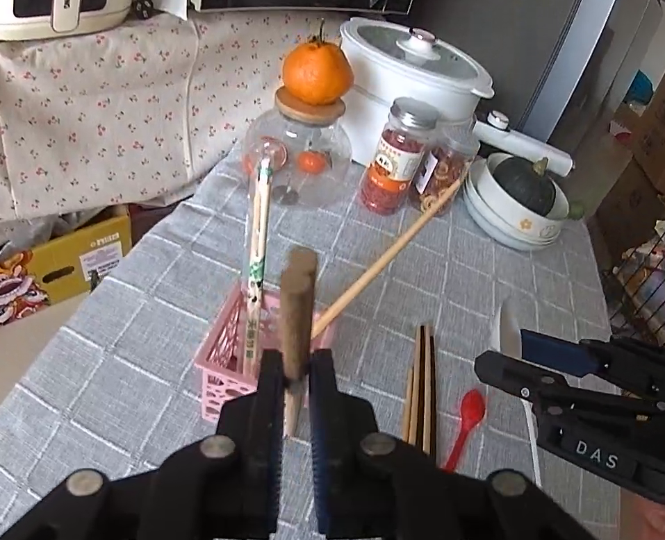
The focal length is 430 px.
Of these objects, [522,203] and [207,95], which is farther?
[207,95]

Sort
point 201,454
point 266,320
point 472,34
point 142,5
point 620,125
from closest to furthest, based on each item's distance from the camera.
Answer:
point 201,454
point 266,320
point 142,5
point 472,34
point 620,125

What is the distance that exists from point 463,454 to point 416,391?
0.078 meters

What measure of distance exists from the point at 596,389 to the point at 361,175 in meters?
0.442

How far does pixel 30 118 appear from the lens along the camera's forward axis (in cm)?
43.9

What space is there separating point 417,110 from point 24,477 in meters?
0.539

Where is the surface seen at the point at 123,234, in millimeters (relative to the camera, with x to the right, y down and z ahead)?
(-331, -55, 620)

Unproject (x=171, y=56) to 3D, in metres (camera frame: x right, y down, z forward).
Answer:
(-0.224, -0.303, 0.520)

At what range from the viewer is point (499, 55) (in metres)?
0.782

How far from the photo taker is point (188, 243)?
43.9cm

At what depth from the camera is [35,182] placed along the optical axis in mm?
486

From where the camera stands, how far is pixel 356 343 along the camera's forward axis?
415mm

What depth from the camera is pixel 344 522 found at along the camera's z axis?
0.068 metres

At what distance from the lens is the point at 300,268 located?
3.66 inches

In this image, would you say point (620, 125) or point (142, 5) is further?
point (620, 125)

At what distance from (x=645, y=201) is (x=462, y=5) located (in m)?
0.804

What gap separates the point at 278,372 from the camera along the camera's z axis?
0.361ft

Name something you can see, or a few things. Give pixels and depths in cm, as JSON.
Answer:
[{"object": "bench", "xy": [146, 373], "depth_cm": 33.2}, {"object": "red spoon", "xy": [467, 418], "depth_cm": 38.0}]
